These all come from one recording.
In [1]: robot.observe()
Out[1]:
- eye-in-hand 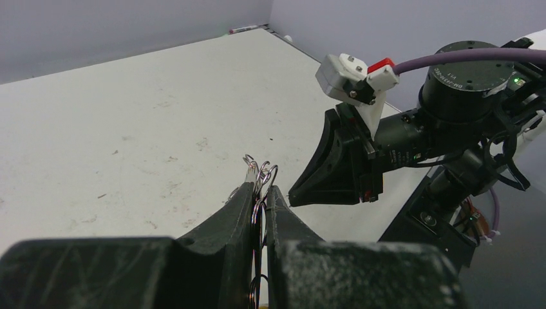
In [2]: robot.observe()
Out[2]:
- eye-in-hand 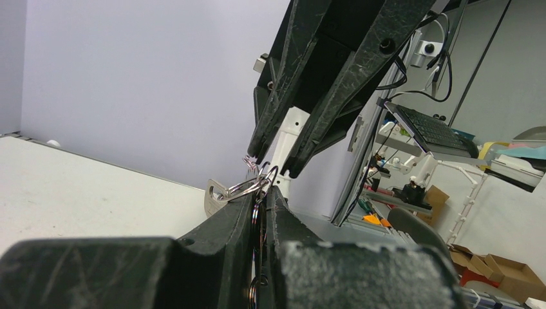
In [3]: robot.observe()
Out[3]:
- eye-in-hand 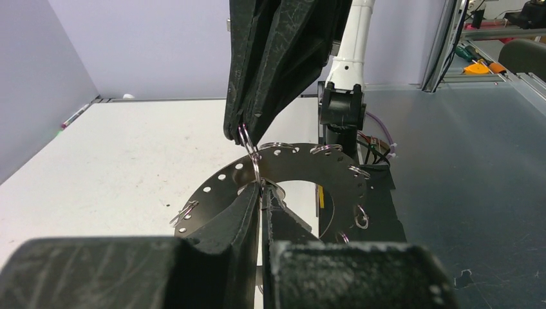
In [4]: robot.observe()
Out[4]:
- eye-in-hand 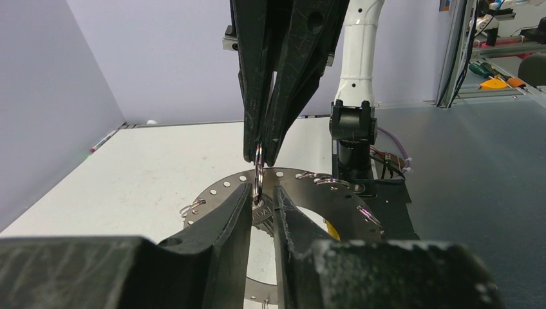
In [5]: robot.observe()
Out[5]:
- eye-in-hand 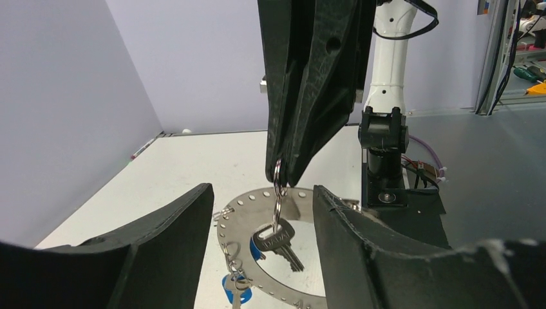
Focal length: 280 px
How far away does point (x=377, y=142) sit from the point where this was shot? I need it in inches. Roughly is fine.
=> About 20 inches.
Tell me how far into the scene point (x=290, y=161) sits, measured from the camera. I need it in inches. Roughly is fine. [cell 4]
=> About 26 inches.
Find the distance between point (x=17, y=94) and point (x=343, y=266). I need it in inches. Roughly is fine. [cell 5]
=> About 33 inches.
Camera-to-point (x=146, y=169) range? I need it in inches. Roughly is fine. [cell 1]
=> About 19 inches.
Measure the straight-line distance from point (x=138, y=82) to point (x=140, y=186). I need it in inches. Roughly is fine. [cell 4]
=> About 17 inches.
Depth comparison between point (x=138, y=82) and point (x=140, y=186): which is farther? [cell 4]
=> Point (x=138, y=82).
